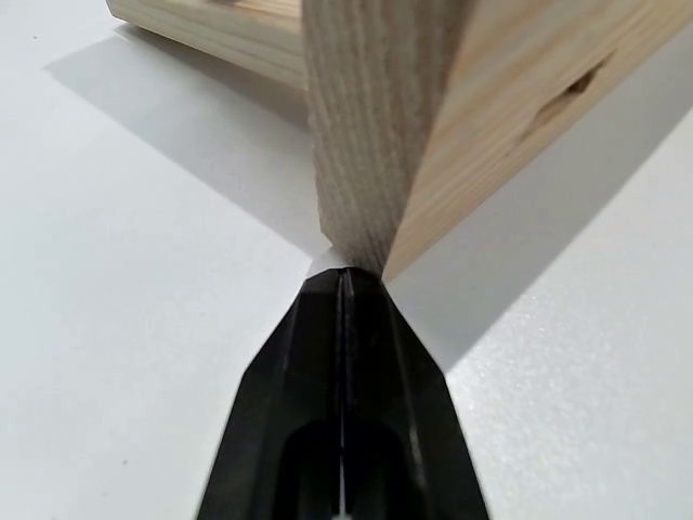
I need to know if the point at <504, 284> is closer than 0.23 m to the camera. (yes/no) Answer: Yes
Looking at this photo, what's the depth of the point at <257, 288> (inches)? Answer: 3.8 in or so.
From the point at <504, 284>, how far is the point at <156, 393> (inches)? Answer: Somewhere around 3.9 in.
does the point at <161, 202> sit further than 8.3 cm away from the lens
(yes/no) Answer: Yes
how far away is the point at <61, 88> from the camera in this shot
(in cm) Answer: Roughly 16.6 cm from the viewpoint.
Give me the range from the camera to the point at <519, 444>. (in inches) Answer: The camera is 3.0 in from the point at <519, 444>.
